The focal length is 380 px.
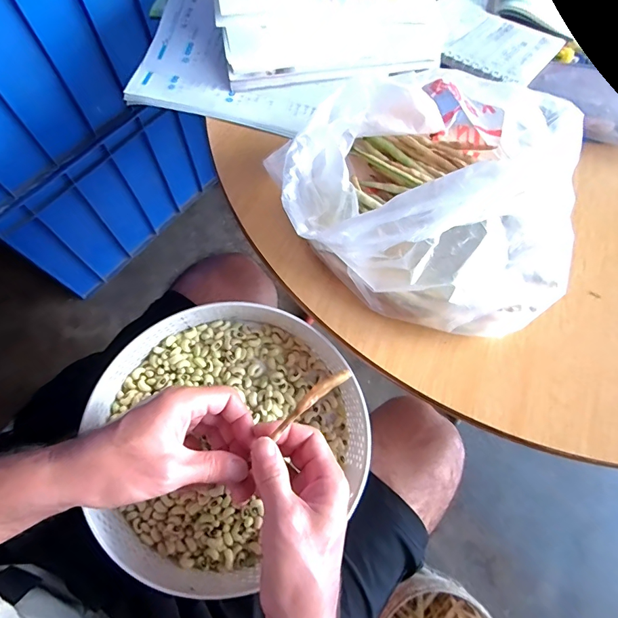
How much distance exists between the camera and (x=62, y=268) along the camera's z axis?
81.6cm

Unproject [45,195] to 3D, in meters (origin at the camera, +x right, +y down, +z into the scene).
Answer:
(-0.445, -0.192, 0.647)

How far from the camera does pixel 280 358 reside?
395 mm

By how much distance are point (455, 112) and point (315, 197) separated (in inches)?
8.11

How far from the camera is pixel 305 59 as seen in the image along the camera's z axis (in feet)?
1.497

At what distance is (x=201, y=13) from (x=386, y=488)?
23.91 inches

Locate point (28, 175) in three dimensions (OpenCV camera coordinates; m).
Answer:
(-0.459, -0.219, 0.628)

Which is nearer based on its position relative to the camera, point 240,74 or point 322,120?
point 322,120

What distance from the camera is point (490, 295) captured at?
1.026ft

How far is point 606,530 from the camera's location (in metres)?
0.789

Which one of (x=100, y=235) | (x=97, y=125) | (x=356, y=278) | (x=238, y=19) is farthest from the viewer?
(x=100, y=235)

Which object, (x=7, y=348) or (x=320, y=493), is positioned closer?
(x=320, y=493)

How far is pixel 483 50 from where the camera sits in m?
0.481

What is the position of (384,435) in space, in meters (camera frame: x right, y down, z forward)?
(0.079, 0.133, 0.403)

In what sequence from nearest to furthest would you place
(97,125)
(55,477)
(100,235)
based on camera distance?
1. (55,477)
2. (97,125)
3. (100,235)

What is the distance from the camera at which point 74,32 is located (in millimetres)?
575

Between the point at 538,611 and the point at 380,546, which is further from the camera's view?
the point at 538,611

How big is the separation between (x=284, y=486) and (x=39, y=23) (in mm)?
684

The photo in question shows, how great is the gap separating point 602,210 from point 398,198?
1.027 ft

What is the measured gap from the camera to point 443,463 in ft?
1.282

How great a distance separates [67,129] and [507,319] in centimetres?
72.2

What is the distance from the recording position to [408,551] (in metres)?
0.372

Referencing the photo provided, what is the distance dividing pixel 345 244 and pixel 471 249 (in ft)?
0.313
